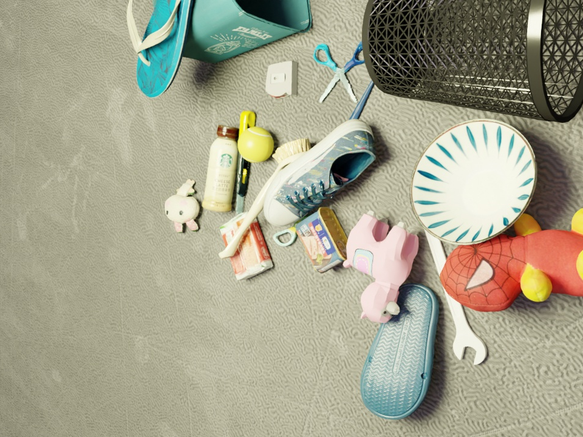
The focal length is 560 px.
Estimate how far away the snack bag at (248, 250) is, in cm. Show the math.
Opposite edges: (235, 215), (256, 275)
Physical size across the view ≈ 11.9 cm
Size in the image = √((256 - 235)² + (275 - 215)²) = 64 px
Distance = focal length · physical size / size in the image = 560 · 11.9 / 64 = 104.1 cm
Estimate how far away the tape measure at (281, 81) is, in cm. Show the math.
Opposite edges: (281, 62), (281, 97)
Physical size across the view ≈ 6.4 cm
Size in the image = 97 - 62 = 35 px
Distance = focal length · physical size / size in the image = 560 · 6.4 / 35 = 102.4 cm
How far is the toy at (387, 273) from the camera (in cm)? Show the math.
Opposite edges: (401, 221), (371, 321)
Physical size across the view ≈ 16.0 cm
Size in the image = √((401 - 371)² + (321 - 221)²) = 104 px
Distance = focal length · physical size / size in the image = 560 · 16.0 / 104 = 86.2 cm
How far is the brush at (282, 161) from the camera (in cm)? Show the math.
Opposite edges: (303, 139), (219, 257)
Physical size across the view ≈ 25.8 cm
Size in the image = √((303 - 219)² + (257 - 139)²) = 145 px
Distance = focal length · physical size / size in the image = 560 · 25.8 / 145 = 99.6 cm
